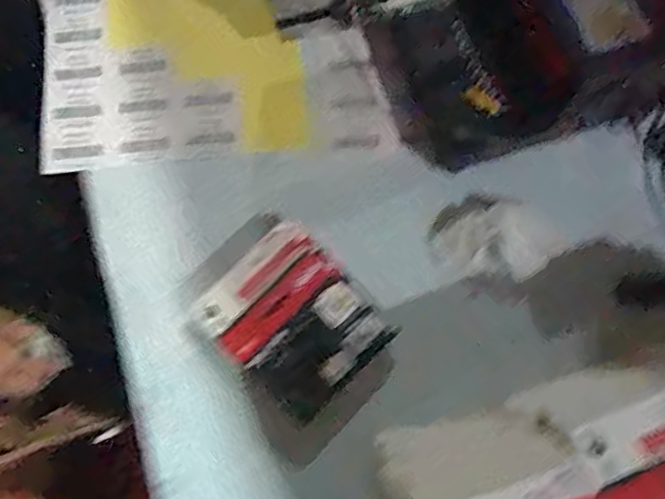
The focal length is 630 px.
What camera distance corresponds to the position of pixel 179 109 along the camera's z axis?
0.59m

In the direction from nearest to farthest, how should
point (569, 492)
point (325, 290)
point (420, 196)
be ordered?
point (569, 492), point (325, 290), point (420, 196)

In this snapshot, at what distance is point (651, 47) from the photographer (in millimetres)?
522

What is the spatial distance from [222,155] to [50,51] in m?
0.19

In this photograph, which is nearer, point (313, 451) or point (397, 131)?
point (313, 451)

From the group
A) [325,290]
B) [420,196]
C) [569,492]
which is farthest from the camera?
[420,196]

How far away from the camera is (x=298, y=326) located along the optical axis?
502 millimetres

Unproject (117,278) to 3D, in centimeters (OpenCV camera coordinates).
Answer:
(-18.0, 2.4, 54.0)

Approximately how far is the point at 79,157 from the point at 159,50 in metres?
0.12

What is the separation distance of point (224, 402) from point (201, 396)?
0.02 meters

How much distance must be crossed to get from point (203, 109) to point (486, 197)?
0.885ft

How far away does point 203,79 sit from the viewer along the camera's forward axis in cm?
59.5

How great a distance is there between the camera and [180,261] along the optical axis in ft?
1.81

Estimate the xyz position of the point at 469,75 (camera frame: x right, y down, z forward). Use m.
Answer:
(0.120, -0.152, 0.550)

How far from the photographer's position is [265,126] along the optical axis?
0.58 meters

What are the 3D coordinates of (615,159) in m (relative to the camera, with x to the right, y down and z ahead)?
(0.247, -0.079, 0.541)

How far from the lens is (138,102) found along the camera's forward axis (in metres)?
0.59

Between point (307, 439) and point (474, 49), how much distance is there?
1.176 ft

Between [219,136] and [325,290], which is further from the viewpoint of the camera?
[219,136]

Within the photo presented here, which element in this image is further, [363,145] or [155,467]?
[363,145]

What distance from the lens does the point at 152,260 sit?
0.55 meters

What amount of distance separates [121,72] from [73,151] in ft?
0.28

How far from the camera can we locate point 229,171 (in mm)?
575
